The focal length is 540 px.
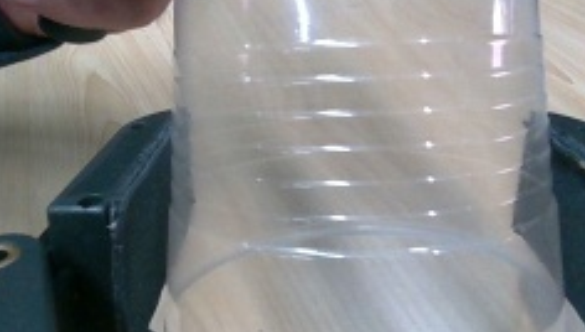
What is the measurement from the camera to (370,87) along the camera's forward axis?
2.92 inches

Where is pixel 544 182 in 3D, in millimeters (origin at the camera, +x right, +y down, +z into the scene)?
(40, 2, 84)

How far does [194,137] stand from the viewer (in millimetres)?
83

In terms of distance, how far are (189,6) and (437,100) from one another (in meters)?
0.04

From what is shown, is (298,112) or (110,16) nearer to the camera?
(298,112)

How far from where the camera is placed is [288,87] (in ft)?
0.25

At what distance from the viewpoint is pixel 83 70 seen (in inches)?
13.99

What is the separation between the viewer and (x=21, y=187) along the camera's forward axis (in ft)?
0.92

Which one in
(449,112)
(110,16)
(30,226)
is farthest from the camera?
(30,226)

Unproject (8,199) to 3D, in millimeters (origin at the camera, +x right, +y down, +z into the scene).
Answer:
(-142, 16, 274)

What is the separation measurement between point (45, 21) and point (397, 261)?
0.16m

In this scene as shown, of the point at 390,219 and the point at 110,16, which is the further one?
the point at 110,16

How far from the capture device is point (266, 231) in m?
0.08

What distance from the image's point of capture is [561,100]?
0.33m

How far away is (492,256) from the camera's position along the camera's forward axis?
79mm

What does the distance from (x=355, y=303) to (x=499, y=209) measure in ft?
0.08

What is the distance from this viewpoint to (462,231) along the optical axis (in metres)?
0.08

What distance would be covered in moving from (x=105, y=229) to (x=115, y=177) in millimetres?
10

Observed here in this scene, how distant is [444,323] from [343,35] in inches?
1.68

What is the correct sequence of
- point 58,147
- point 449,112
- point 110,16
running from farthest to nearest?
point 58,147, point 110,16, point 449,112

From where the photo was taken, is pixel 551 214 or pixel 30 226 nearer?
pixel 551 214

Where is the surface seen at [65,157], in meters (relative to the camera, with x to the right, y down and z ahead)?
(-0.123, -0.005, 0.295)
